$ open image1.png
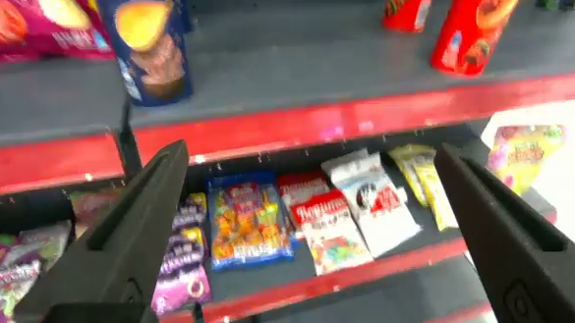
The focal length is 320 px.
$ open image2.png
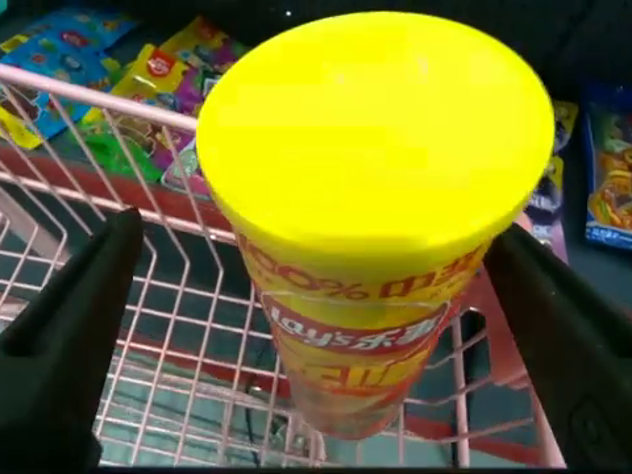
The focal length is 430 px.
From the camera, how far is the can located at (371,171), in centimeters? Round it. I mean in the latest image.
8

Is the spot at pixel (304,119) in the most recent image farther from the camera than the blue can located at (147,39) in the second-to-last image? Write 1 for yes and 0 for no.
0

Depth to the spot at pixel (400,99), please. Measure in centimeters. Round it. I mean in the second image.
9

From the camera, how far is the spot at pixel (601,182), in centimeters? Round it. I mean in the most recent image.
47

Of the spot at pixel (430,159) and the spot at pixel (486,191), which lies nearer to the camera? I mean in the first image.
spot at pixel (486,191)

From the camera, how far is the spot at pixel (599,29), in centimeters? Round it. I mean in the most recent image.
51

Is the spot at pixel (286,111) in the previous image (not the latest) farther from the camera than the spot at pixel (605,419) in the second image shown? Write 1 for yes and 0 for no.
1

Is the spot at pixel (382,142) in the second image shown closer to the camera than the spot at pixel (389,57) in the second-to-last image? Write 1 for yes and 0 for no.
1

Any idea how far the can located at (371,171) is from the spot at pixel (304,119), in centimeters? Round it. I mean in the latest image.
2

